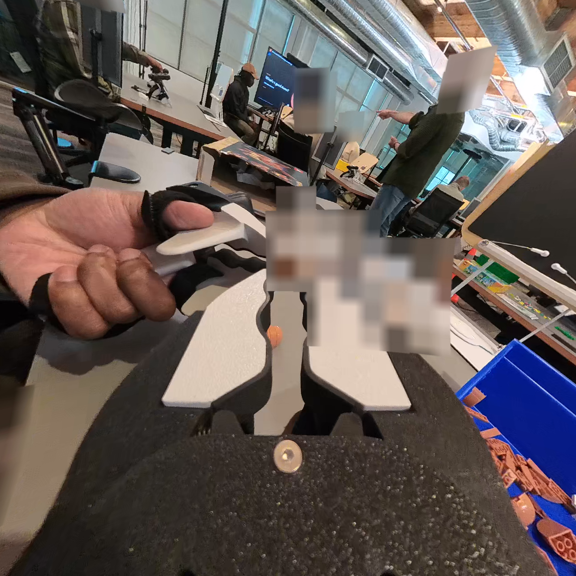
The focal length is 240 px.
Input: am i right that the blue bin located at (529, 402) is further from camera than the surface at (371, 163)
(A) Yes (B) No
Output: (B)
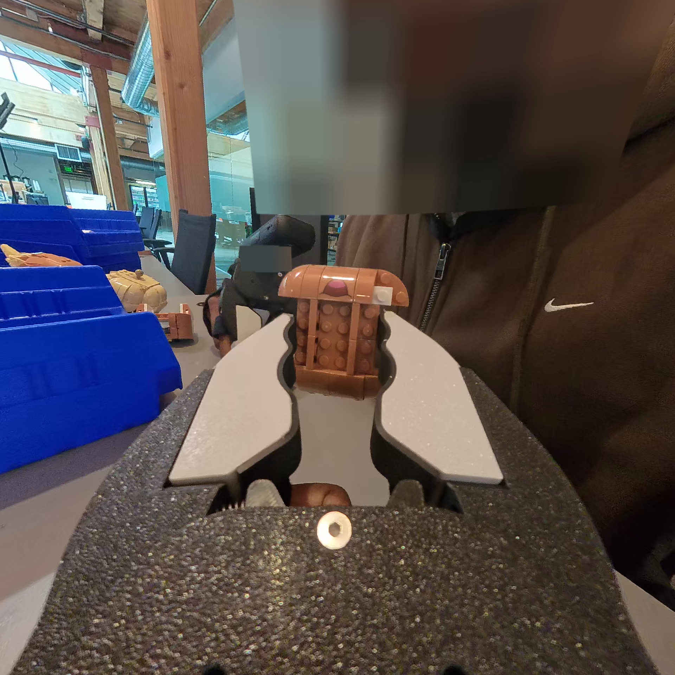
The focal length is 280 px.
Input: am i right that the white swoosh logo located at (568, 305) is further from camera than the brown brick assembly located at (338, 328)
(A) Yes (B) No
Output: (A)
